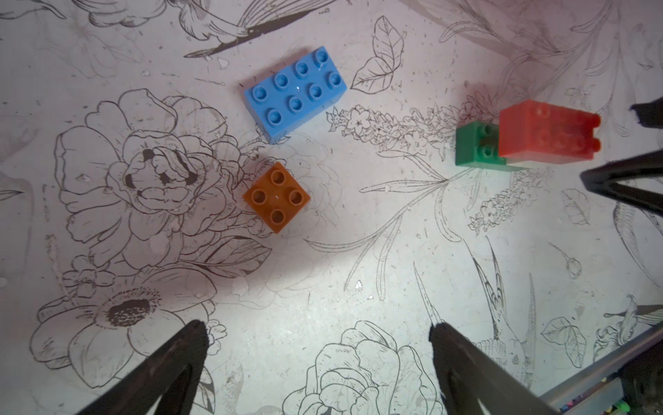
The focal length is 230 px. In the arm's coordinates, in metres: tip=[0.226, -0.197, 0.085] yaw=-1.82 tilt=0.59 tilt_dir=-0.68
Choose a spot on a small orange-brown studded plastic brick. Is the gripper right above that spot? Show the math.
Small orange-brown studded plastic brick: at (277, 197)
Where the gripper would land: (292, 284)
Error right in the image ≈ -0.014 m
Error up in the image ≈ 0.057 m
Image right, in the arm's axes = (cos(yaw), sin(yaw)) = (cos(-1.82), sin(-1.82)) = (-0.247, -0.969)
Image up, in the arm's axes = (-sin(yaw), cos(yaw)) = (0.969, -0.247)
Move = error right × image right + error up × image up = -0.014 × (-0.247, -0.969) + 0.057 × (0.969, -0.247) = (0.059, -0.001) m
Goal = tip + move = (0.226, -0.197) + (0.059, -0.001) = (0.285, -0.198) m
Length of the move = √(0.059² + (-0.001)²) = 0.059 m
Lined up (within 0.02 m)? 0.059 ≥ 0.02, so no
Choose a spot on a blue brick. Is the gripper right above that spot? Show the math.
Blue brick: at (300, 91)
Where the gripper would land: (292, 284)
Error right in the image ≈ 0.001 m
Error up in the image ≈ 0.124 m
Image right, in the arm's axes = (cos(yaw), sin(yaw)) = (cos(-1.82), sin(-1.82)) = (-0.247, -0.969)
Image up, in the arm's axes = (-sin(yaw), cos(yaw)) = (0.969, -0.247)
Move = error right × image right + error up × image up = 0.001 × (-0.247, -0.969) + 0.124 × (0.969, -0.247) = (0.120, -0.032) m
Goal = tip + move = (0.226, -0.197) + (0.120, -0.032) = (0.346, -0.229) m
Length of the move = √(0.120² + (-0.032)²) = 0.124 m
Lined up (within 0.02 m)? 0.124 ≥ 0.02, so no
